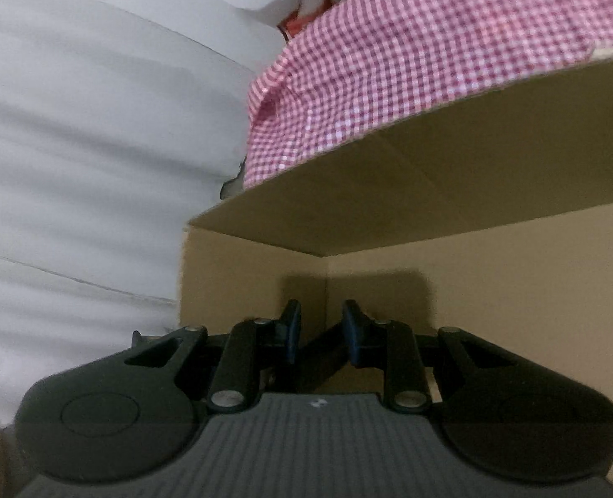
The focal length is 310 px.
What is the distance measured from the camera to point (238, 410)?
5.7 centimetres

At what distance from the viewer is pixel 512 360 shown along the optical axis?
6.5cm

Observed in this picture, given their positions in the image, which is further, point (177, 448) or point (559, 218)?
point (559, 218)

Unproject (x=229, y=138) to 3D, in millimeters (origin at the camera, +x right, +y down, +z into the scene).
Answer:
(-323, -453, 1205)

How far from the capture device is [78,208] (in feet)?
2.744

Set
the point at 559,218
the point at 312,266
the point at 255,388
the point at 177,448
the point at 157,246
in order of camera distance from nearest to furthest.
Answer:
the point at 177,448 < the point at 255,388 < the point at 559,218 < the point at 312,266 < the point at 157,246

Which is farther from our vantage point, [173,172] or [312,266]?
[173,172]

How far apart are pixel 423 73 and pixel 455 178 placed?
0.154m

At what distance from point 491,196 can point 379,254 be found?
10.9cm

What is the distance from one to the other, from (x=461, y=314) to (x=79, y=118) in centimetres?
118.0

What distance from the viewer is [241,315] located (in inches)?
7.58

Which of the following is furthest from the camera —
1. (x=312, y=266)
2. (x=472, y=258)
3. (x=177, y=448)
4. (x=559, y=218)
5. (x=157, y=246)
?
(x=157, y=246)

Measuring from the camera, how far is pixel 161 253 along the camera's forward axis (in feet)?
3.478

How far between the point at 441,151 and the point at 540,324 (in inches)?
4.96

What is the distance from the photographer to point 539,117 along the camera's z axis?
0.248 feet

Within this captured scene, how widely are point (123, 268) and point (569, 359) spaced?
3.718ft

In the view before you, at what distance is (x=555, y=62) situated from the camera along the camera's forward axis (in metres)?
0.138

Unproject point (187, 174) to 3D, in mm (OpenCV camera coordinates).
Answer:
(-471, -291, 1142)

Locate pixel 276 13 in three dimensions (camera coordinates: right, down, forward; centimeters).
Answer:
(-13.9, -100.9, 105.9)

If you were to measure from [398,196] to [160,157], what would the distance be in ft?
3.684

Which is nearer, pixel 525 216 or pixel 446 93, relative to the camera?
pixel 525 216

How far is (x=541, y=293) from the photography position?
0.145 meters

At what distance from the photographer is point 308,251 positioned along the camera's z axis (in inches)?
9.16
